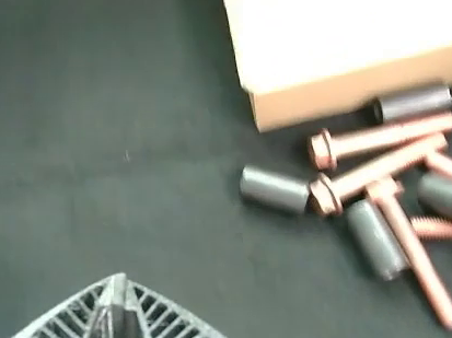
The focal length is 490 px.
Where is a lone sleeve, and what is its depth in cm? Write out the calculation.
Location: (274, 189)
Edge pixels: (240, 181), (308, 200)
Size in the image = √((308 − 240)² + (200 − 181)²) = 71 px
Actual size ≈ 3.5 cm
Distance from the camera = focal length × actual size ÷ size in the image = 490 × 3.5 ÷ 71 = 24.2 cm
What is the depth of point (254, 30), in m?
0.291
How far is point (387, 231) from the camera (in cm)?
22.9
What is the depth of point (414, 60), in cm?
24.2
